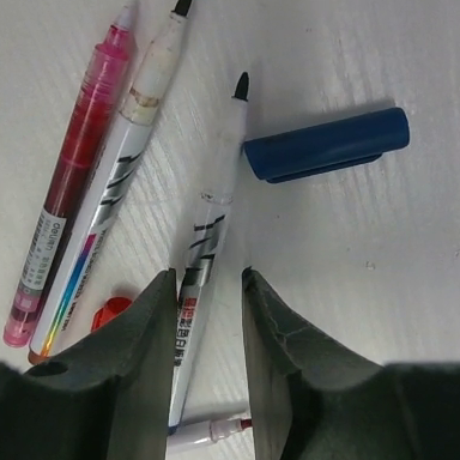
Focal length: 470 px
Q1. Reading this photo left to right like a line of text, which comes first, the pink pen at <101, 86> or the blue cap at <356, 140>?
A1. The pink pen.

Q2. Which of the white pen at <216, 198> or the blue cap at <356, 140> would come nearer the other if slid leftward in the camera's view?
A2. The blue cap.

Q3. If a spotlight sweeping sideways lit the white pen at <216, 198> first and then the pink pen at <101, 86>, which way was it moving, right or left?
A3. Left.

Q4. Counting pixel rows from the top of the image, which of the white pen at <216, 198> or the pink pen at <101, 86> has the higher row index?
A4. The white pen.

